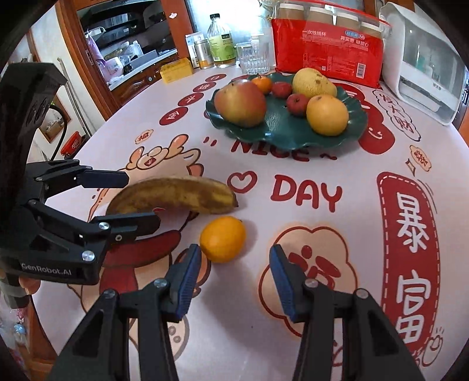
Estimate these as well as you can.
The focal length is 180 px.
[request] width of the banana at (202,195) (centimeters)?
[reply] Around 2.7 centimeters across.
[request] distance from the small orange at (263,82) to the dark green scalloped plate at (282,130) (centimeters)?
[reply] It's about 11.8 centimeters.
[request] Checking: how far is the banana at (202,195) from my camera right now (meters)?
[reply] Looks like 0.143 meters.
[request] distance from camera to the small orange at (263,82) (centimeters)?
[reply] The depth is 25.1 centimeters.
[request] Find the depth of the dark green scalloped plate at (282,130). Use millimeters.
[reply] Its depth is about 208 millimeters.
